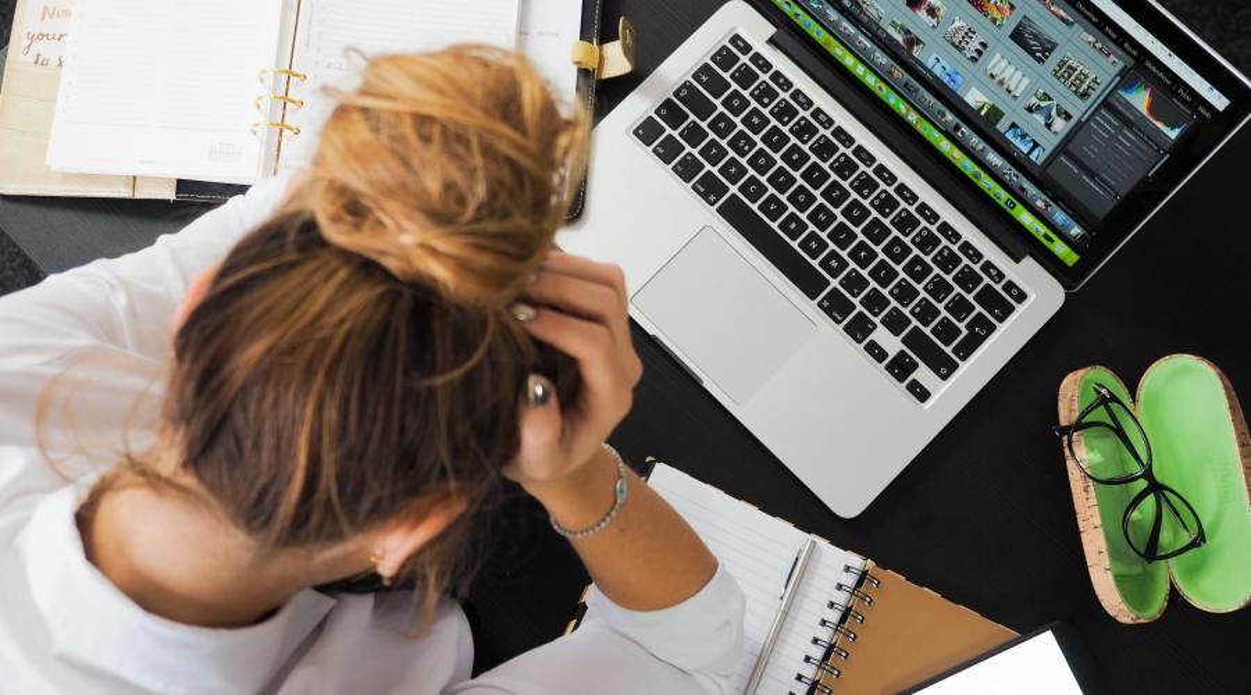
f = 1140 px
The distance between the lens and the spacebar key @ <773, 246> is 31.0 inches.
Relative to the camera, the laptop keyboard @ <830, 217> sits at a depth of 31.0 inches.
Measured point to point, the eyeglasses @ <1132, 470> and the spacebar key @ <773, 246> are 11.2 inches apart.
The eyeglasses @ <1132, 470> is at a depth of 30.1 inches.
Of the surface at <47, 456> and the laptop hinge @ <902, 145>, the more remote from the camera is the laptop hinge @ <902, 145>.
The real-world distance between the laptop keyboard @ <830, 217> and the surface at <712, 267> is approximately 3.5 inches.
